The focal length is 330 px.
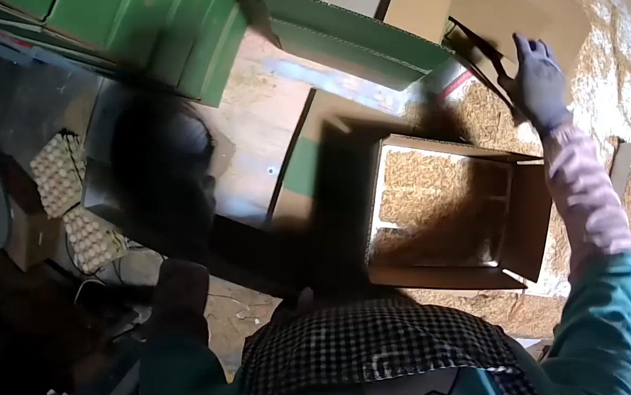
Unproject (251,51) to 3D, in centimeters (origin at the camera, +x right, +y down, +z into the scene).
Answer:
(-13.2, -27.3, 58.1)

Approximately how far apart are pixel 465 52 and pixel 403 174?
0.289 metres

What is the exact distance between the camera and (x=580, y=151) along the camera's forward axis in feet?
0.932

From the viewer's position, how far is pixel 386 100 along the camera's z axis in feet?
1.929

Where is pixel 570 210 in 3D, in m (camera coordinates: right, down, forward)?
(0.295, 0.026, 0.301)

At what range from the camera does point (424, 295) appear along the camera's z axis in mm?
678

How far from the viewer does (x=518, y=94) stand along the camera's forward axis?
351 millimetres

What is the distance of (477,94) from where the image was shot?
0.573 metres

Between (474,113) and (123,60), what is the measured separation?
603 mm

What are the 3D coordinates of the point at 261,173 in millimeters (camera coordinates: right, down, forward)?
(-100, -42, 602)

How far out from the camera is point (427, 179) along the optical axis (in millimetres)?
482

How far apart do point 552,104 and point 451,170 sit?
0.196m

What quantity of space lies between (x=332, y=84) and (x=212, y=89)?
0.221 metres

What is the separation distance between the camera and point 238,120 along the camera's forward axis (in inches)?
23.35

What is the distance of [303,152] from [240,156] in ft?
0.410

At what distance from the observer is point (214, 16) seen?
0.434m

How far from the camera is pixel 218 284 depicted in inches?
54.72

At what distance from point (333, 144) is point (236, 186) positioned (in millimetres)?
202
